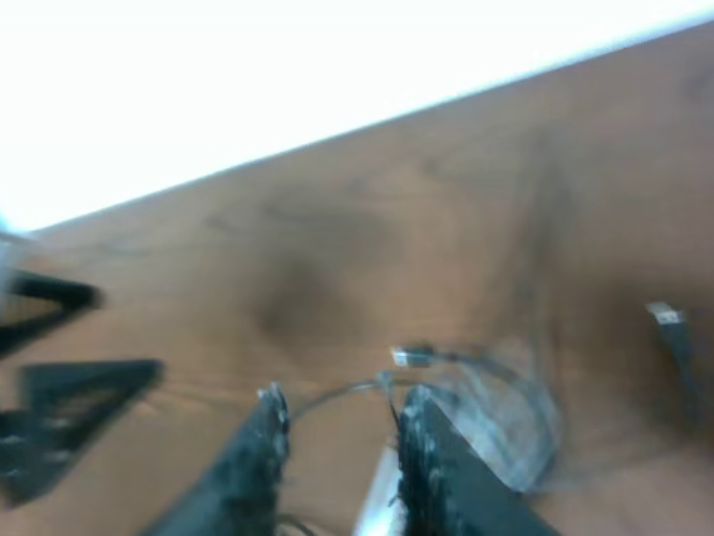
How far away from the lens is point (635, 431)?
316mm

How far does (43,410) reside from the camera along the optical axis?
0.20m

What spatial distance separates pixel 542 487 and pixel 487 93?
0.40 metres

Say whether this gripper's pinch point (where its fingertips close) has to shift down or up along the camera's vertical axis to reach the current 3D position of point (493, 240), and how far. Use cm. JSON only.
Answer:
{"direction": "up", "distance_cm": 5.9}

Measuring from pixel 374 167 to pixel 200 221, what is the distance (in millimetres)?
244

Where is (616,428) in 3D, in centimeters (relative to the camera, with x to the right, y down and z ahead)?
(16.9, 10.4, 32.1)

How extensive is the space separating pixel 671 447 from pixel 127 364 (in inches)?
12.72

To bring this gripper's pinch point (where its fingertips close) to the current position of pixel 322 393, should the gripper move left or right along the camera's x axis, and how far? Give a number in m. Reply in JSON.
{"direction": "left", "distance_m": 0.026}

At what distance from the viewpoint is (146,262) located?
2.045ft

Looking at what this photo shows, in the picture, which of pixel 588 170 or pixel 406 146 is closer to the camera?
pixel 588 170

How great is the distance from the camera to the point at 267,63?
537 millimetres

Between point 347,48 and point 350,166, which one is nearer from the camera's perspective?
point 347,48

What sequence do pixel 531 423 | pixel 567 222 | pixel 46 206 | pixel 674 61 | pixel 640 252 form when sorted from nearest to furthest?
pixel 531 423 < pixel 640 252 < pixel 567 222 < pixel 674 61 < pixel 46 206

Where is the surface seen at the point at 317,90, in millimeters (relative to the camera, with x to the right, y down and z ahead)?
(-47, -210, 566)

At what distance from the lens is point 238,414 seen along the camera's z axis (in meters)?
0.44

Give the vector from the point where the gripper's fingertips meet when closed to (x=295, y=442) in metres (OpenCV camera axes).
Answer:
(-0.048, 0.113, 0.311)

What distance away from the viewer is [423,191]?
49.7cm

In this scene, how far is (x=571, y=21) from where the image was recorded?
49.0 cm

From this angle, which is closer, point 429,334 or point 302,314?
point 429,334

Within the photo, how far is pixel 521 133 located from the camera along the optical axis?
0.48 metres

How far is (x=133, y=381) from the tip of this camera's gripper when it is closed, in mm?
188

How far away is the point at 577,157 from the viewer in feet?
1.46

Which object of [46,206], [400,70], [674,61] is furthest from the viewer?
[46,206]

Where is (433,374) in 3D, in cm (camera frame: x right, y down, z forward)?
(6.1, 8.5, 38.9)

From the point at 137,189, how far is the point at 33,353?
0.27 metres

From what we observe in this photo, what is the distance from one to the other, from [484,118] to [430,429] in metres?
0.49
